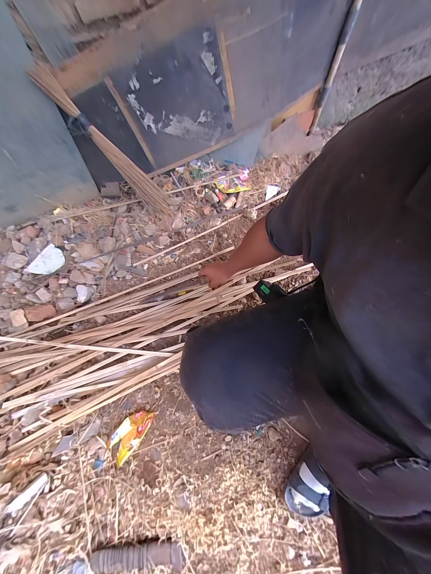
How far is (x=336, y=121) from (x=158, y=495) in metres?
1.872

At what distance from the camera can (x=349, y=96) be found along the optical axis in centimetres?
102.5

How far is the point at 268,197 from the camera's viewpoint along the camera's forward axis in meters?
0.989

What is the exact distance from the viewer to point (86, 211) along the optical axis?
96.2 cm

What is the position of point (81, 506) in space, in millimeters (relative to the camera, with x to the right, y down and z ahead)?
(-386, 630, 545)

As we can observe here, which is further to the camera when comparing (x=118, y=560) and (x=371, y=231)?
(x=118, y=560)

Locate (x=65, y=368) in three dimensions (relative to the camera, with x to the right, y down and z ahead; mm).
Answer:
(-511, 275, 645)

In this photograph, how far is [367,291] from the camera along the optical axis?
0.727 feet

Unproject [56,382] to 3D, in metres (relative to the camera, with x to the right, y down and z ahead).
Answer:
(-0.526, 0.316, 0.626)

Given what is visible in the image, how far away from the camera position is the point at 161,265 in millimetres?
865

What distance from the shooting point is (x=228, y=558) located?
1.632 feet

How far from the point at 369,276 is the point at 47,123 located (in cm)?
118.7

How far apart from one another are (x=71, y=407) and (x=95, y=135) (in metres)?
1.009

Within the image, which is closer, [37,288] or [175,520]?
[175,520]

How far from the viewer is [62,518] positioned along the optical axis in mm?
523

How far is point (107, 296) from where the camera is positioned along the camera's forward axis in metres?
0.814

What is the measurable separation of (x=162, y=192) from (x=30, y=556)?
1276 millimetres

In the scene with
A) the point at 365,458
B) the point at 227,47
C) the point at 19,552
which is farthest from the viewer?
the point at 227,47

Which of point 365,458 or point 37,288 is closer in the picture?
point 365,458

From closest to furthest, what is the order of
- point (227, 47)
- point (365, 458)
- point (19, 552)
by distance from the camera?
point (365, 458) → point (19, 552) → point (227, 47)

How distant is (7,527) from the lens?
497 millimetres

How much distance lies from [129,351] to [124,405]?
18.0cm

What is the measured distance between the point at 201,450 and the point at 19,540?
19.49 inches
